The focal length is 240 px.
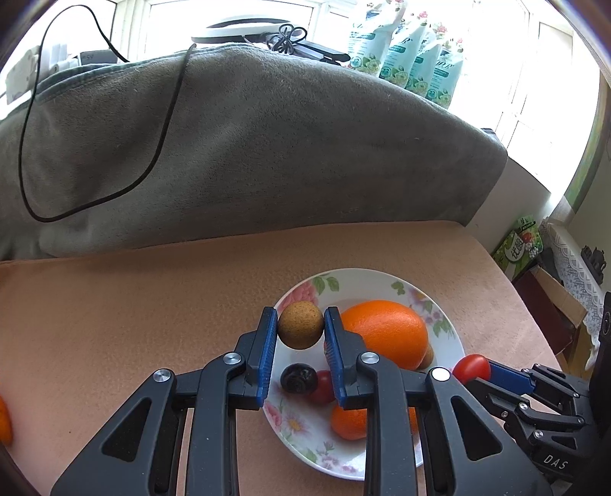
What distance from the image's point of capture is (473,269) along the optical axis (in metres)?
0.295

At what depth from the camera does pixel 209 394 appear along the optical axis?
5.8cm

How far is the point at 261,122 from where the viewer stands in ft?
0.507

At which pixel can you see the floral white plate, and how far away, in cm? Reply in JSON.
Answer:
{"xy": [366, 277], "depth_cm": 21.3}

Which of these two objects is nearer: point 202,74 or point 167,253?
point 202,74

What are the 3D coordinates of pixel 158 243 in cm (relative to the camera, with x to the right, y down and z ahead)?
(-14.0, -1.0, 20.0)

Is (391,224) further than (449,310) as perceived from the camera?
Yes

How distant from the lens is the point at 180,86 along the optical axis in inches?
4.79

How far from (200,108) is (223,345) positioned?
0.184 m

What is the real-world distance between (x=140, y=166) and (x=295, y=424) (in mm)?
220

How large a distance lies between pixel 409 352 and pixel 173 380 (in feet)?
0.444

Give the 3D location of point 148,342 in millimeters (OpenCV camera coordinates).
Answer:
(-125, 73, 153)

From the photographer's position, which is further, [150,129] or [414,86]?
[414,86]

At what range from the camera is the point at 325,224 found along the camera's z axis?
0.275m

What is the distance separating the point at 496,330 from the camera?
217mm

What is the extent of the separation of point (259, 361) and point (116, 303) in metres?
0.181

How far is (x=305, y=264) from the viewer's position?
9.33 inches

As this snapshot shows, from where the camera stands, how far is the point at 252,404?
0.209 ft
